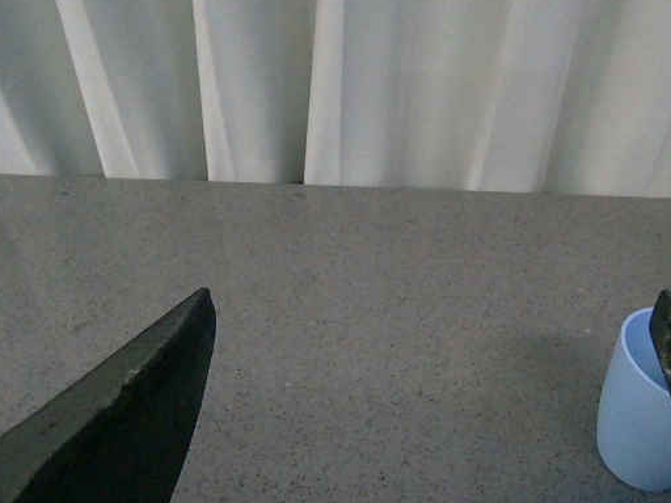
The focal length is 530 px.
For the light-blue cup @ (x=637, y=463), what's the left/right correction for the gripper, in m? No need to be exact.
0.15m right
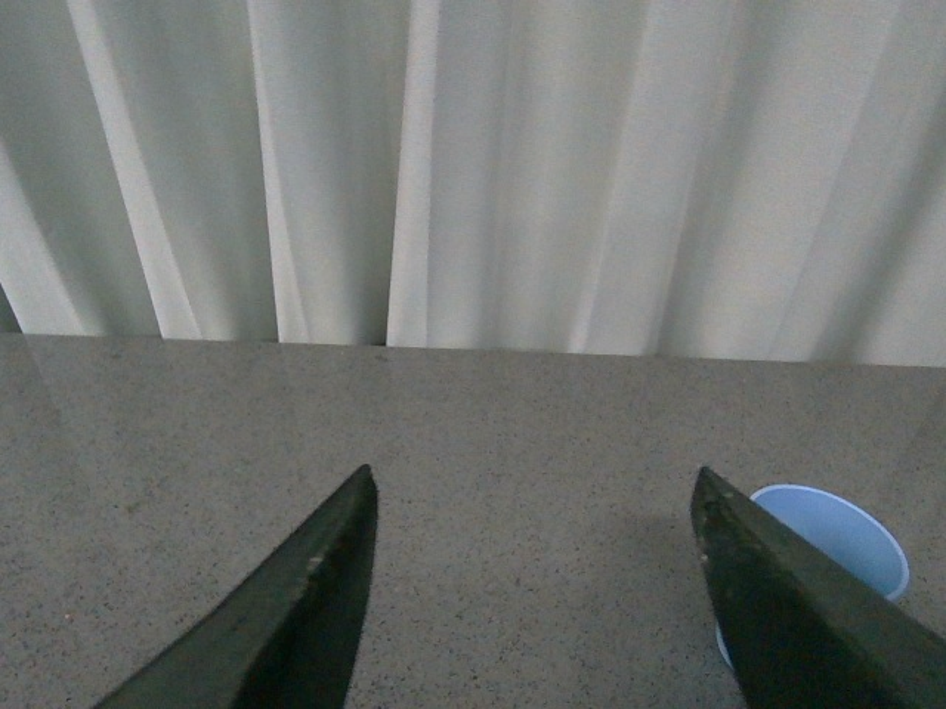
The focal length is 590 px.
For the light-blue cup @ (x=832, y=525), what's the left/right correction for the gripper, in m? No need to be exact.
0.19m right
